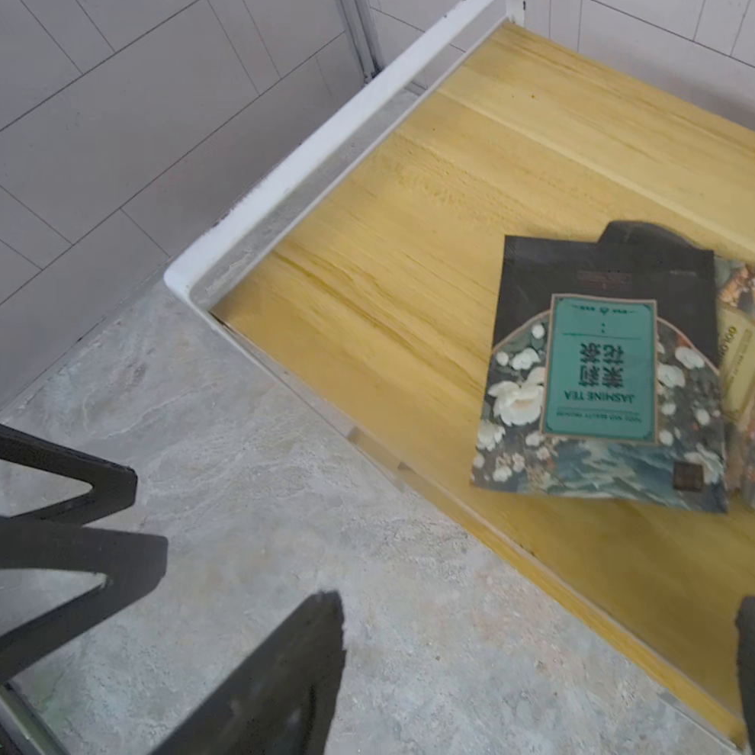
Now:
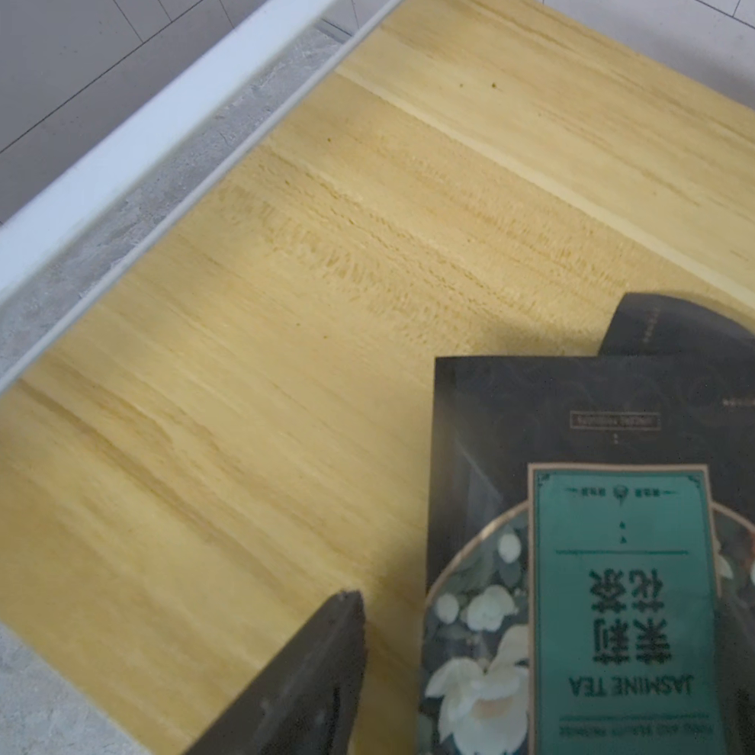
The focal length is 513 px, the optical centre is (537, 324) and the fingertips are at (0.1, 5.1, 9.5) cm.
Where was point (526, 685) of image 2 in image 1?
[541, 394]
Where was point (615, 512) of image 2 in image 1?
[600, 318]
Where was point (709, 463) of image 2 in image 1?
[657, 299]
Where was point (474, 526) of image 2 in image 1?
[520, 322]
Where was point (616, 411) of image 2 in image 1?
[606, 272]
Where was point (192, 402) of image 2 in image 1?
[363, 262]
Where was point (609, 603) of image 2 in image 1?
[590, 358]
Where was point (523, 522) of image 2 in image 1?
[546, 319]
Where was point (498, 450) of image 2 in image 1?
[535, 286]
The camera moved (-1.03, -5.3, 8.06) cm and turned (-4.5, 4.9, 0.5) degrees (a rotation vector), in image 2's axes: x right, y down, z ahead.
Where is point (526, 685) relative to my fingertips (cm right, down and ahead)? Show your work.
In image 1: (541, 394)
Lens distortion: small
Corrected for the turn = (541, 394) rotated by (4.5, -4.9, -0.5) degrees = (498, 354)
Parallax in y = 354 - 685 = -331 px
Pixels from centre = 354 - 324 = 30 px
Depth = (focal length * move down - pixels from centre * move ahead) / parallax = (513 * (-5.3) - 30 * 8.06) / (-331) = (-2718.9 - 241.8) / (-331) = -2960.7 / (-331) = 8.9 cm
Right of the camera ~ -0.2 cm
Down from the camera ~ 5.8 cm
Offset = (right, down, depth) - fingertips = (-0.2, 5.8, 8.9) - (0.1, 5.1, 9.5) = (-0.3, 0.7, -0.6) cm
Between the fingers? yes
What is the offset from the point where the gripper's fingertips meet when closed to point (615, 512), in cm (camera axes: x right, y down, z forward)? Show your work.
In image 1: (600, 318)
Lens distortion: small
Corrected for the turn = (600, 318) rotated by (4.5, -4.9, -0.5) degrees = (556, 277)
Parallax in y = 277 - 512 = -235 px
Pixels from centre = 277 - 324 = -47 px
Depth = (focal length * move down - pixels from centre * move ahead) / parallax = (513 * (-5.3) - (-47) * 8.06) / (-235) = (-2718.9 - (-378.82)) / (-235) = -2340.08 / (-235) = 10.0 cm
Right of the camera ~ 1.5 cm
Down from the camera ~ 3.4 cm
Offset = (right, down, depth) - fingertips = (1.5, 3.4, 10.0) - (0.1, 5.1, 9.5) = (1.4, -1.7, 0.5) cm
Between the fingers? maybe
